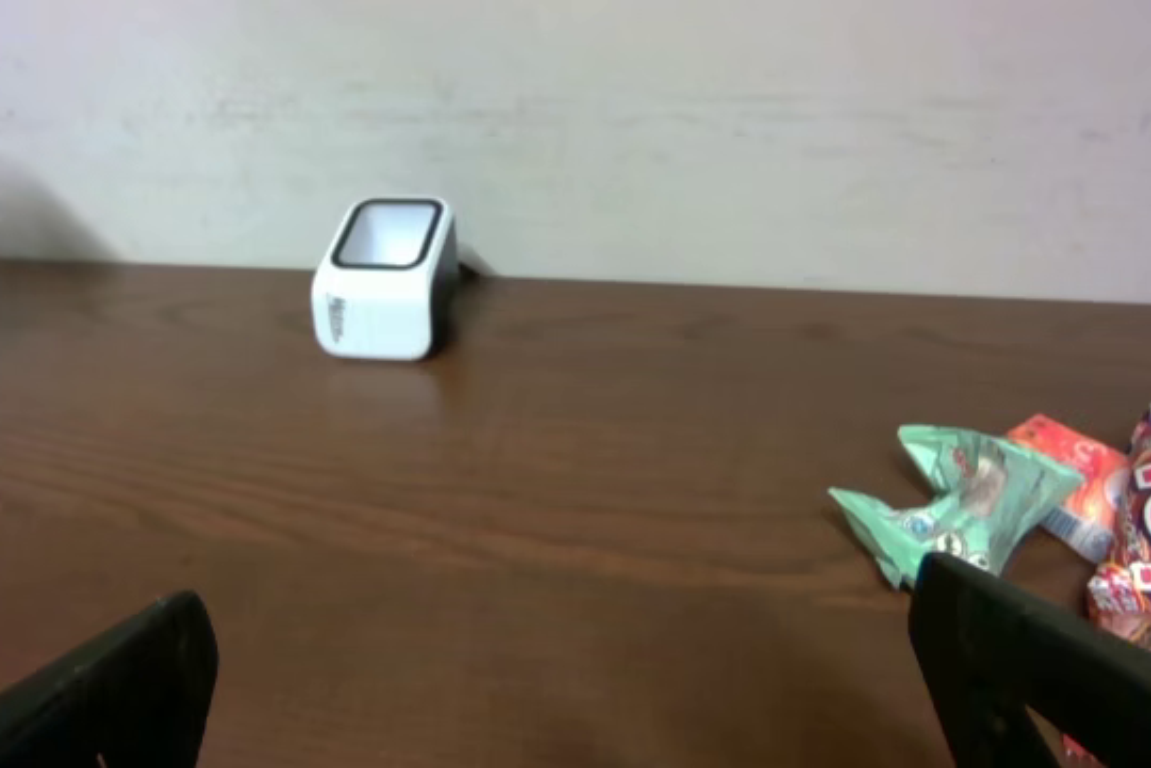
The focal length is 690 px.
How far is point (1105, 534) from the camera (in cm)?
31.1
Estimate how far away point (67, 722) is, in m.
0.066
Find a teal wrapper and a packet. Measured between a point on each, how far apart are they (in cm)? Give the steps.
Teal wrapper: pixel (1000, 483), depth ≈ 30.7 cm
Packet: pixel (1081, 521), depth ≈ 31.8 cm
Offset in the image plane ≈ 4.9 cm
Depth offset = 31.8 - 30.7 = 1.1 cm
Distance = √(offset in the image plane² + depth offset²) = √(4.9² + 1.1²) = 5.0 cm
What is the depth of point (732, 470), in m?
0.388
